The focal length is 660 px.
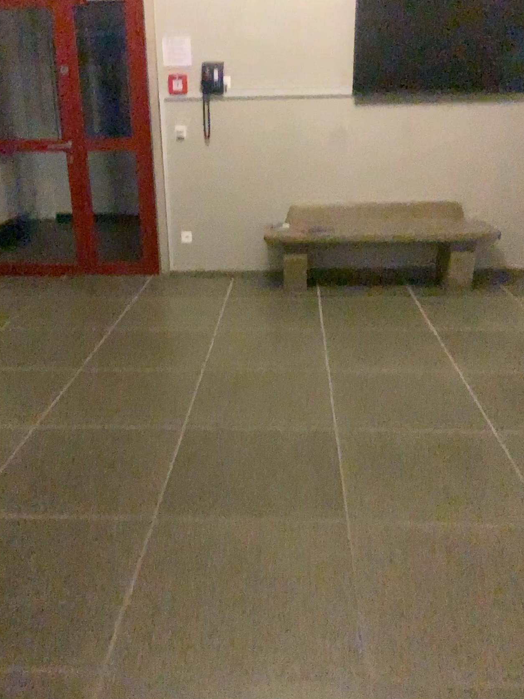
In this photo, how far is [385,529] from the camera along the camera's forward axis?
7.47 feet

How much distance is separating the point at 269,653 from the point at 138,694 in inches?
13.8

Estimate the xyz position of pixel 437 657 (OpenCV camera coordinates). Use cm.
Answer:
(46, 81, 177)

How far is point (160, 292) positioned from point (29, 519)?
2.77m

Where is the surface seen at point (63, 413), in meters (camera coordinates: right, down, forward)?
(-0.93, 0.30, 3.12)

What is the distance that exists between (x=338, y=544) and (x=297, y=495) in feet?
1.05

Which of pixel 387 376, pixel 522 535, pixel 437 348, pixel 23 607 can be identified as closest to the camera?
pixel 23 607

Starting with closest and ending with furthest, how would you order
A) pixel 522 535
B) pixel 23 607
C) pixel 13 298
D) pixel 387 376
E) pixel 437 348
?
pixel 23 607, pixel 522 535, pixel 387 376, pixel 437 348, pixel 13 298

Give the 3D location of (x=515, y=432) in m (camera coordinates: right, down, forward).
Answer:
(1.10, 0.36, 2.90)

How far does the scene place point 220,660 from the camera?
69.4 inches

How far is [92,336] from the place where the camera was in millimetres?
4083

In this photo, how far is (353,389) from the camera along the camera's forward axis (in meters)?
3.34

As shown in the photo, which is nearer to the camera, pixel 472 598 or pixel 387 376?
pixel 472 598

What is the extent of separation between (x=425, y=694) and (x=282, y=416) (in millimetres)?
1547

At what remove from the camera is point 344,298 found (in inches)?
185

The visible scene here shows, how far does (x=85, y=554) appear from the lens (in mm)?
2168

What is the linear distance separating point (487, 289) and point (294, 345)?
1.81 meters

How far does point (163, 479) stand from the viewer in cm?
259

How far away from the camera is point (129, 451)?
2796 millimetres

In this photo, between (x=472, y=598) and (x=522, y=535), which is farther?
(x=522, y=535)

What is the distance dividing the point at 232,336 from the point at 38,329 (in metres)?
1.24

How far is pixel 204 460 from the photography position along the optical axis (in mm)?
2723

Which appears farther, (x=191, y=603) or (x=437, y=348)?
(x=437, y=348)
